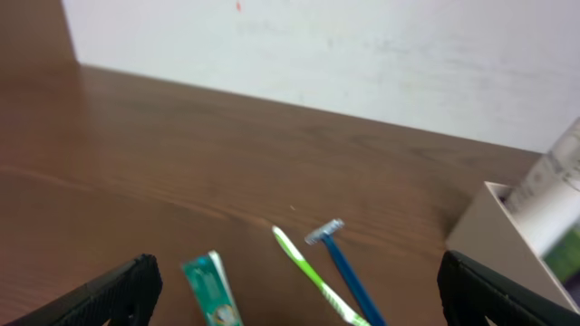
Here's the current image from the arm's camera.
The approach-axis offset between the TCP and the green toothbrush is one hundred sixty-two millimetres.
